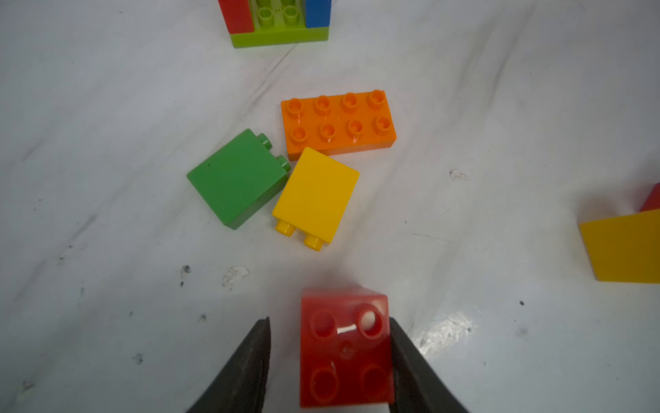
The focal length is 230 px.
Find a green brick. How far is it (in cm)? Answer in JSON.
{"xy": [237, 179], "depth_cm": 11.3}
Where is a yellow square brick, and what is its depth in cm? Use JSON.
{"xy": [316, 194], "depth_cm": 11.4}
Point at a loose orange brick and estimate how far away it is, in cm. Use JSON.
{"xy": [339, 121], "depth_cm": 13.2}
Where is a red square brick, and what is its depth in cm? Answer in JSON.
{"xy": [344, 350], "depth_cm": 7.9}
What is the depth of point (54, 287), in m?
0.109
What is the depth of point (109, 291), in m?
0.110
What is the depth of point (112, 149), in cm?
12.7
